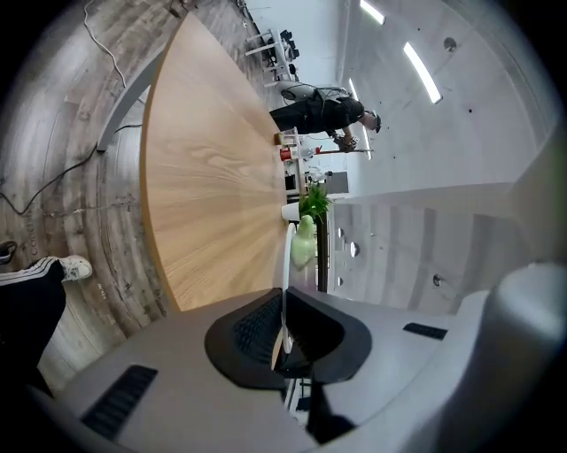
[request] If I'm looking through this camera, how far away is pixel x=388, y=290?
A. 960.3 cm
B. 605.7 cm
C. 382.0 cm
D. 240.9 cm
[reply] C
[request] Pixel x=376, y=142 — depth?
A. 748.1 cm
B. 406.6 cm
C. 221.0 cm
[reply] B
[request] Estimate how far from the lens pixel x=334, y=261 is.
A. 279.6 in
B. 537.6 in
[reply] A
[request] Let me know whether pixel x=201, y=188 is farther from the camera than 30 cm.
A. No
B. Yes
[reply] A
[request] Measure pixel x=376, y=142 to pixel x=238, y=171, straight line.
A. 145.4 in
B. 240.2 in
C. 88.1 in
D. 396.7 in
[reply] B
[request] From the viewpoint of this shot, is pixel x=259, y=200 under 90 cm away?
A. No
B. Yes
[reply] B
